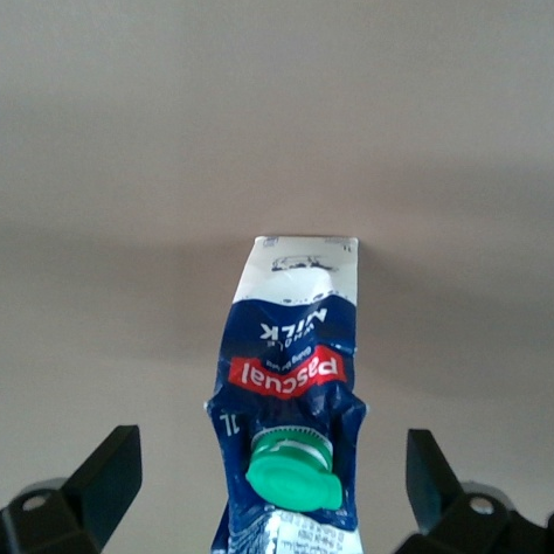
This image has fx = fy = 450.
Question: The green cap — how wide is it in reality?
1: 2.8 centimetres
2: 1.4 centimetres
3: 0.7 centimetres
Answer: 1

